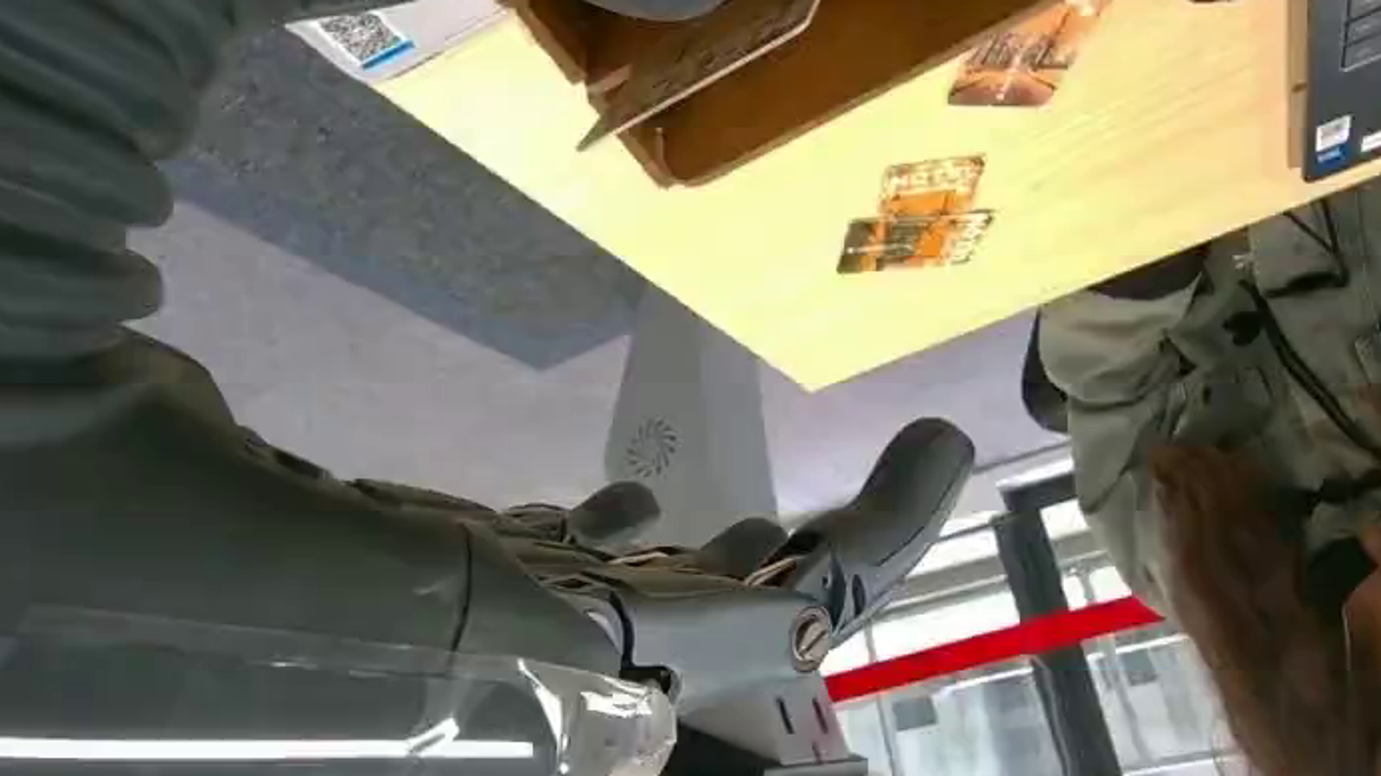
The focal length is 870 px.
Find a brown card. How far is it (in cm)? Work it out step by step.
Location: (915, 240)
Edges: (845, 247), (981, 238)
Size in pixels = √((981 - 845)² + (247 - 238)²) = 136 px
Real size ≈ 8.6 cm
Distance from the camera = focal length · real size / size in pixels = 870 · 8.6 / 136 = 55.0 cm
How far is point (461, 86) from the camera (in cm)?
36.3
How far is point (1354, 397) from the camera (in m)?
0.77
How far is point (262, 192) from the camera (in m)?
1.56
